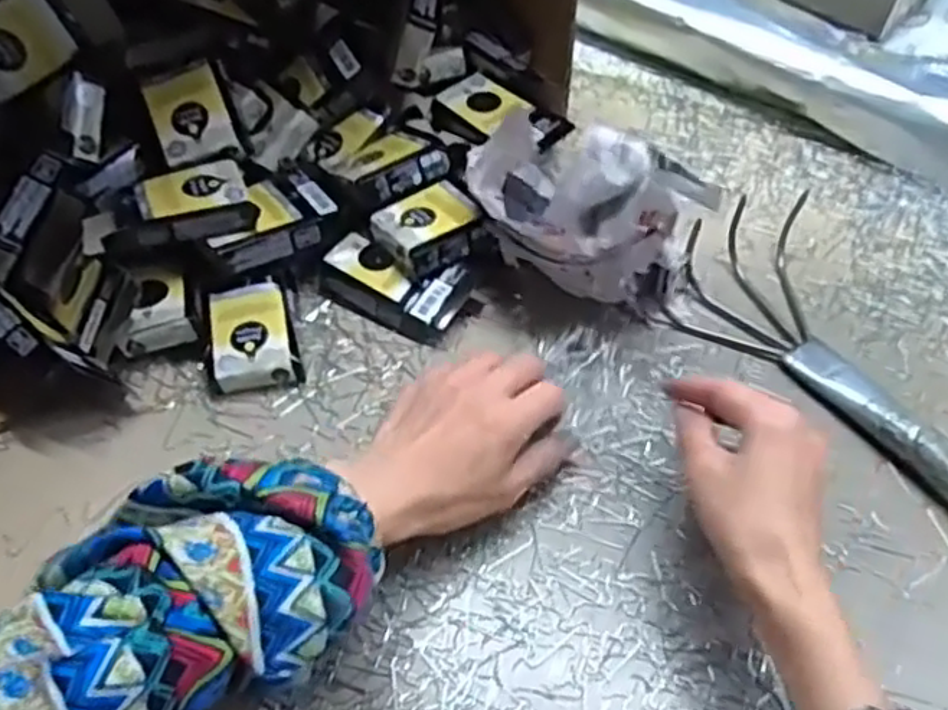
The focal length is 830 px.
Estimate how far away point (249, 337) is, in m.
0.510
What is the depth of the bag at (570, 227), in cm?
53.7
